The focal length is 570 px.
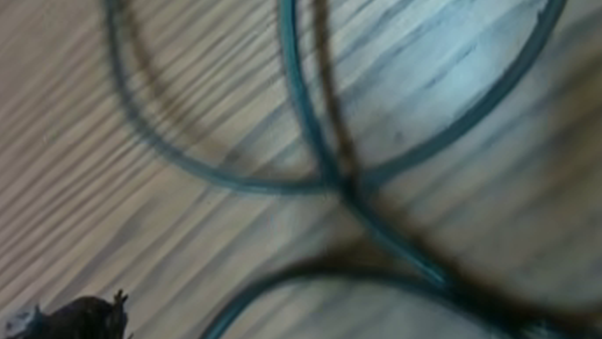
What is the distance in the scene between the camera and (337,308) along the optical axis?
16.6 centimetres

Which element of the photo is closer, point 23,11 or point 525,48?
point 525,48

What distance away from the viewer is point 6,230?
211mm

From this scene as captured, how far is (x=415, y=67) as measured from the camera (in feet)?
0.473

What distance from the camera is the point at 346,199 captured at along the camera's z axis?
0.519 ft

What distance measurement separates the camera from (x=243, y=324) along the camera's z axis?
180 millimetres

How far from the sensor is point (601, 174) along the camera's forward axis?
131 millimetres

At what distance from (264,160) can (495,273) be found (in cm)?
7.1

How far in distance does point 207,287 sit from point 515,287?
9.1 cm

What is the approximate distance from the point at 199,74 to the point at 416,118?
6.6 centimetres

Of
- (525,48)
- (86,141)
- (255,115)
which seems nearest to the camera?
(525,48)

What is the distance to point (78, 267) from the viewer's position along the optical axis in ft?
0.661

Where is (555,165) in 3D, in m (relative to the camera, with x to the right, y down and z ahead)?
(0.063, -0.001, 0.135)

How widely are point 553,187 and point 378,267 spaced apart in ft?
0.171

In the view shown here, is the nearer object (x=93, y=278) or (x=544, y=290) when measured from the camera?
(x=544, y=290)

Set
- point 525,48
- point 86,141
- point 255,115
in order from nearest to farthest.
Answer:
point 525,48
point 255,115
point 86,141

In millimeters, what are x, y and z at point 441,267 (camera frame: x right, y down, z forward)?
(38, 26, 151)

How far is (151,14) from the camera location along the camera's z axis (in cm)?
17.2

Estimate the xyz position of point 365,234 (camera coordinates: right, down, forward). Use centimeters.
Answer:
(1.8, 1.8, 15.8)

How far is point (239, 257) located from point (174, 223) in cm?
2.4

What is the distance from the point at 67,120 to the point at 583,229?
158 millimetres

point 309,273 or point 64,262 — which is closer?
point 309,273

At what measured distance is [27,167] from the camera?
202mm
